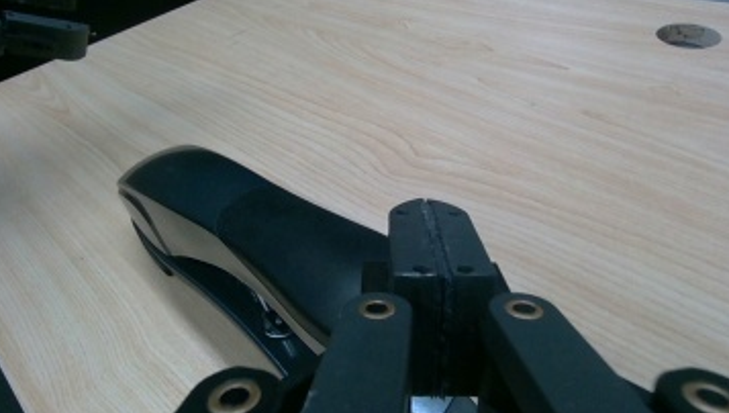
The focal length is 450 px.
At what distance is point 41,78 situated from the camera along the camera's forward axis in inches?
19.17

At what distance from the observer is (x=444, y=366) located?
0.07 m

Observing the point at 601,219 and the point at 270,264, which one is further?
the point at 601,219

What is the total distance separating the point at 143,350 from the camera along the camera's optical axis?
22.7cm

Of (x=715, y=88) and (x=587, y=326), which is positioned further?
(x=715, y=88)

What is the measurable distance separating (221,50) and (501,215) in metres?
0.36

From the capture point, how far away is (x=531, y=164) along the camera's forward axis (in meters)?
0.28

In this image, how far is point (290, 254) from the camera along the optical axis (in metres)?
0.15

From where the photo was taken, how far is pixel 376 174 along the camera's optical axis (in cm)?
29.9

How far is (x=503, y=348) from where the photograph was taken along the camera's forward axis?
0.06 m

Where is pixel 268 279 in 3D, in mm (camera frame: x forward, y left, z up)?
(151, 32, -24)

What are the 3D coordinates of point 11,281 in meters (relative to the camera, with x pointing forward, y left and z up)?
(0.276, 0.211, -0.045)

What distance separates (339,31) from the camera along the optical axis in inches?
18.61

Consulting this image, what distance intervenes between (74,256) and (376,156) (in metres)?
0.20

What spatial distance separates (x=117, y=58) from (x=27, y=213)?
0.25 meters

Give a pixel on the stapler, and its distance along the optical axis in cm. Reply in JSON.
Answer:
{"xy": [252, 240], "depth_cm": 16.4}

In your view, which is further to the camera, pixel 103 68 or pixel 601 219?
pixel 103 68

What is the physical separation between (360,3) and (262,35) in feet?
0.41
